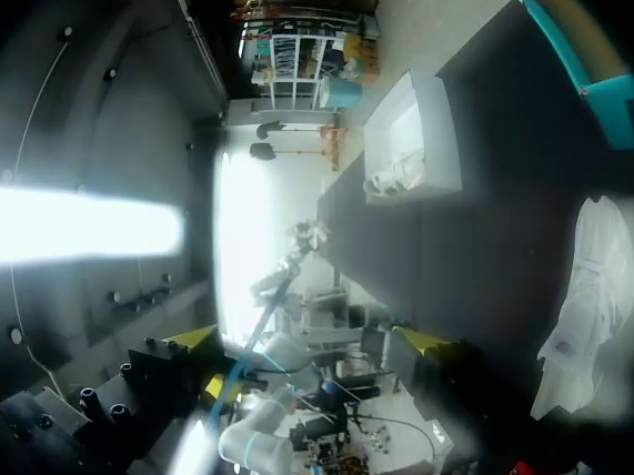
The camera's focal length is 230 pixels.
**Question:** Along the viewing direction, how far away is the surface at 150,90?
1: 2.36 metres
2: 4.24 metres
**Answer:** 1

**Question:** Along the viewing direction, how far away is the surface at 127,210?
1: 2.41 metres
2: 1.52 metres
3: 3.80 metres
4: 0.97 metres
**Answer:** 1

**Question:** Along the viewing direction, how far away is the surface at 281,231?
1: 8.43 metres
2: 4.80 metres
**Answer:** 2

